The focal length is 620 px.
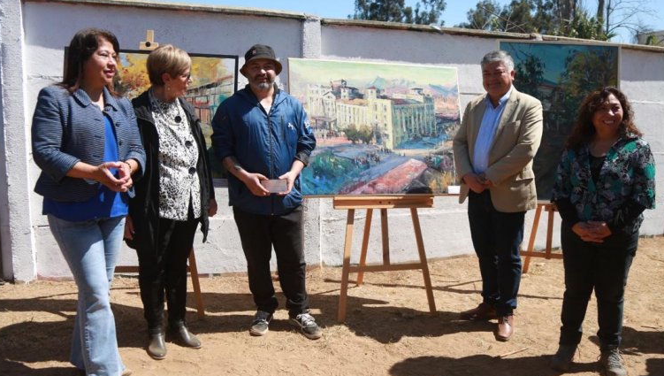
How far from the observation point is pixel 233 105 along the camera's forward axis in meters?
4.23

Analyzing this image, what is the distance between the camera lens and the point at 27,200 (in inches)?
209

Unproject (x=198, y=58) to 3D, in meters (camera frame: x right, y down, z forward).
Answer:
(-1.20, -1.16, 5.57)

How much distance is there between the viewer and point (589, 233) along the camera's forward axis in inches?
142

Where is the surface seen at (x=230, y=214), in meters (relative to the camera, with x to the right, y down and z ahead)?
(-0.96, 0.25, 5.87)

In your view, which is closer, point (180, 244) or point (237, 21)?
point (180, 244)

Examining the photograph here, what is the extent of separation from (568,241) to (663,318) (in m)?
1.79

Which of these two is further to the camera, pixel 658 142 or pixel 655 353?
pixel 658 142

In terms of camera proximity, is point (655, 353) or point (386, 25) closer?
point (655, 353)

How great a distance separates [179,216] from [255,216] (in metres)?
0.56

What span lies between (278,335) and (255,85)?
175 cm

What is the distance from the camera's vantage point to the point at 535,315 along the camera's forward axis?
492 centimetres

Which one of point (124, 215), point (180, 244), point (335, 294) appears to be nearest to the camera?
point (124, 215)

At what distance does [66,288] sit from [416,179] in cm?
316

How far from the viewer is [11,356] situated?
3.95m

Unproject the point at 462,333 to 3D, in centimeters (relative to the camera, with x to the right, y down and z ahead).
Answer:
(97, 107, 454)

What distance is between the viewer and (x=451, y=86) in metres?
5.72

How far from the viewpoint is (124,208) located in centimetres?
339

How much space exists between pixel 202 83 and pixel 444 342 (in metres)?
3.08

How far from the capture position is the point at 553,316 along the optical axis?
4914mm

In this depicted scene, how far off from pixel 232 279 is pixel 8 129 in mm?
2317

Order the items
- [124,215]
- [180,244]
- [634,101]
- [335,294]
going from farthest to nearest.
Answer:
1. [634,101]
2. [335,294]
3. [180,244]
4. [124,215]

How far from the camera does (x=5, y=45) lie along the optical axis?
5.15 metres
